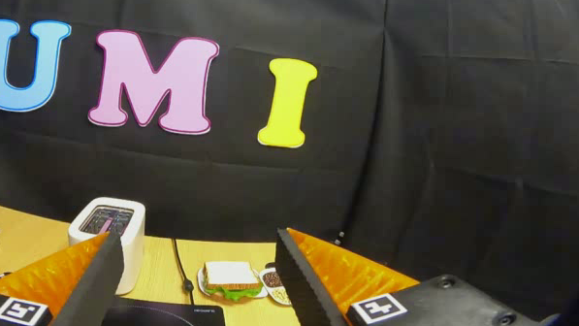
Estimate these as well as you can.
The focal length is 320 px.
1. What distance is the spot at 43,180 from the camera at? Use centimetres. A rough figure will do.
74 cm from the camera.
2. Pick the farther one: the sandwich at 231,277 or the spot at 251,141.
The spot at 251,141 is further.
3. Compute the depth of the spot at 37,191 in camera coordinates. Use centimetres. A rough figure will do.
Close to 74 cm.
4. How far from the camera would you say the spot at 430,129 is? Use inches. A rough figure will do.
40 in from the camera.
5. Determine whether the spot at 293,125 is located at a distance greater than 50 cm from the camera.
Yep.
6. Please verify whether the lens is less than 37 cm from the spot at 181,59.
Nope.
